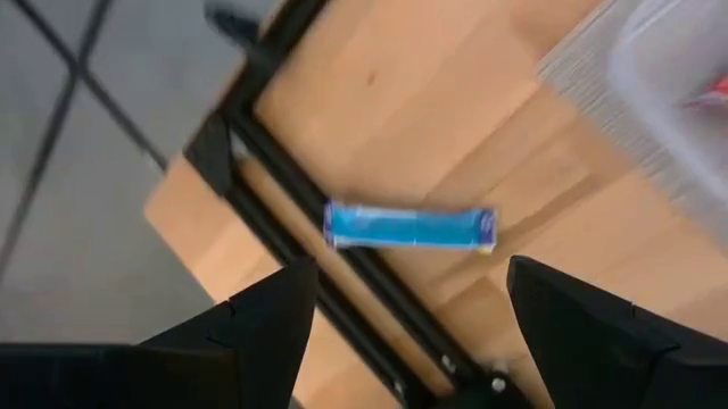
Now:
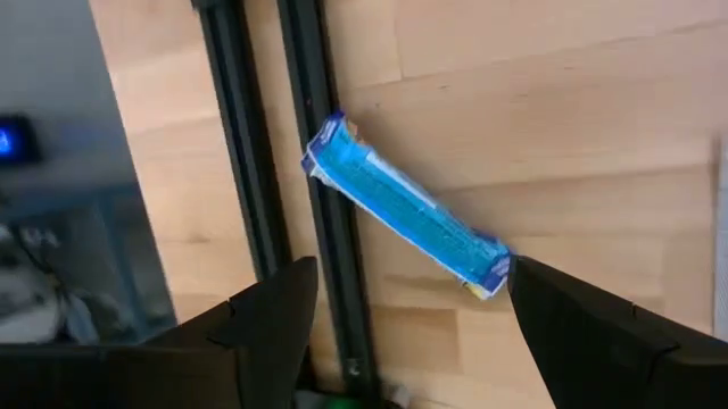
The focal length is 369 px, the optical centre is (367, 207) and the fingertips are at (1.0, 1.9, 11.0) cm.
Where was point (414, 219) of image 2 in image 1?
[409, 232]
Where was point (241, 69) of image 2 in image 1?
[263, 215]
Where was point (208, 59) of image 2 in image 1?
[242, 222]
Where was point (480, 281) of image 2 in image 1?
[479, 242]
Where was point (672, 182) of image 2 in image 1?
[533, 108]
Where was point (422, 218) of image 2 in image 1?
[413, 228]
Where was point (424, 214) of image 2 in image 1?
[412, 225]
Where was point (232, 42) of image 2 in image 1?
[250, 203]
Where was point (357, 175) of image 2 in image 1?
[359, 228]
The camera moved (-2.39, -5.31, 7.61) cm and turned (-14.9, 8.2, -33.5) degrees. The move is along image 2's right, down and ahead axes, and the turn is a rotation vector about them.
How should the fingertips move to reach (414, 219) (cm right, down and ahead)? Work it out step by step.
Same point in image 1: (409, 232)
Lens distortion: small
Without the rotation = (409, 232) rotated by (14.9, -8.2, 33.5) degrees = (366, 145)
Shift in y = 145 - 219 = -74 px
Pixels from centre = 145 - 207 = -62 px
Depth = (focal length * move down - pixels from centre * move ahead) / shift = (369 * (-5.31) - (-62) * 7.61) / (-74) = (-1959.39 - (-471.82)) / (-74) = -1487.57 / (-74) = 20.1 cm
Right of the camera = (x - centre x) * depth / focal length = (414 - 367) * 20.1 / 369 = 2.6 cm
Down from the camera = (y - centre y) * depth / focal length = (219 - 207) * 20.1 / 369 = 0.7 cm
Offset = (right, down, depth) - fingertips = (2.6, 0.7, 20.1) - (1.0, 1.9, 11.0) = (1.6, -1.2, 9.1) cm
If I closed now, would that point be between the fingertips? no
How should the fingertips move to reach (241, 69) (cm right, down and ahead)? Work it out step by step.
Same point in image 1: (263, 215)
Lens distortion: small
Without the rotation = (263, 215) rotated by (14.9, -8.2, 33.5) degrees = (243, 38)
Shift in y = 38 - 69 = -31 px
Pixels from centre = 38 - 207 = -169 px
Depth = (focal length * move down - pixels from centre * move ahead) / shift = (369 * (-5.31) - (-169) * 7.61) / (-31) = (-1959.39 - (-1286.09)) / (-31) = -673.3 / (-31) = 21.7 cm
Right of the camera = (x - centre x) * depth / focal length = (241 - 367) * 21.7 / 369 = -7.4 cm
Down from the camera = (y - centre y) * depth / focal length = (69 - 207) * 21.7 / 369 = -8.1 cm
Offset = (right, down, depth) - fingertips = (-7.4, -8.1, 21.7) - (1.0, 1.9, 11.0) = (-8.4, -10.0, 10.7) cm
If I closed now, would that point be between the fingertips? no
